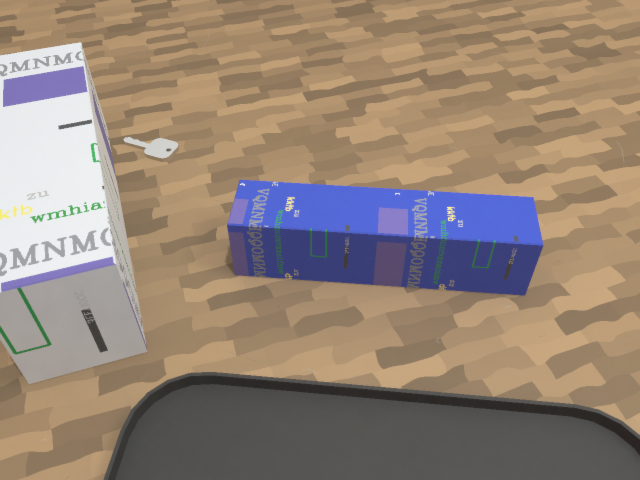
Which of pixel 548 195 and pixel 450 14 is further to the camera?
pixel 450 14

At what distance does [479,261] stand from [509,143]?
0.518 feet

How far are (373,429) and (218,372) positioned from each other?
0.085 meters

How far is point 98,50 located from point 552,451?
50.3cm

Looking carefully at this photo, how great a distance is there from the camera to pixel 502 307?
37.4 centimetres

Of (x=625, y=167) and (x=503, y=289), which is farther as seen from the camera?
(x=625, y=167)

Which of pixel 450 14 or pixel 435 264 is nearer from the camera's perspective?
pixel 435 264

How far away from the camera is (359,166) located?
465 mm

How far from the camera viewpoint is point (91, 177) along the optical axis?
34.2 cm

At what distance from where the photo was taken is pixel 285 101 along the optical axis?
52.3cm

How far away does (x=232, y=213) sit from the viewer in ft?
1.199

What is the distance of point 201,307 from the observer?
375mm

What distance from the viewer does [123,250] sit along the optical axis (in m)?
0.362

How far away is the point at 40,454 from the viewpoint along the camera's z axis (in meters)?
0.313

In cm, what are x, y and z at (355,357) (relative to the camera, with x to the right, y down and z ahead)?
(2.0, 6.5, 35.1)

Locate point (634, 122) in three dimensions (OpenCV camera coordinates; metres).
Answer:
(0.249, -0.093, 0.501)

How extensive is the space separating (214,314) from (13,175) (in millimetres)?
134
